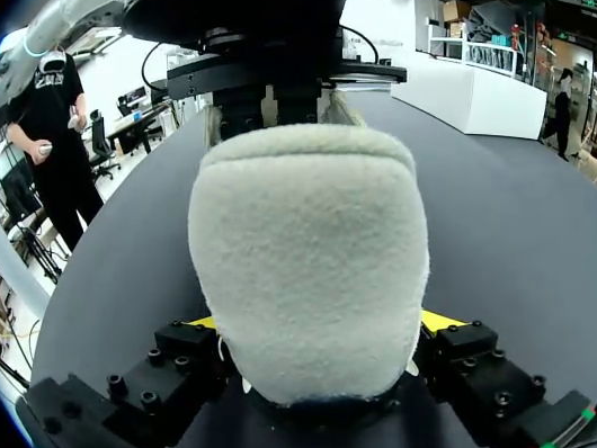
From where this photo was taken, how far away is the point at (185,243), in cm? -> It's roughly 20.6 centimeters from the lens.
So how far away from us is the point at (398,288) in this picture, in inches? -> Estimated at 2.1 inches.
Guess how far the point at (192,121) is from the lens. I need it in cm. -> It's roughly 67.9 centimeters from the lens.
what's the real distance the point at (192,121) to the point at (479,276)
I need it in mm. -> Approximately 827 millimeters.
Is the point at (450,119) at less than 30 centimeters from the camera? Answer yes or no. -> No.
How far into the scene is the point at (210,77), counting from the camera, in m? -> Approximately 0.098 meters.
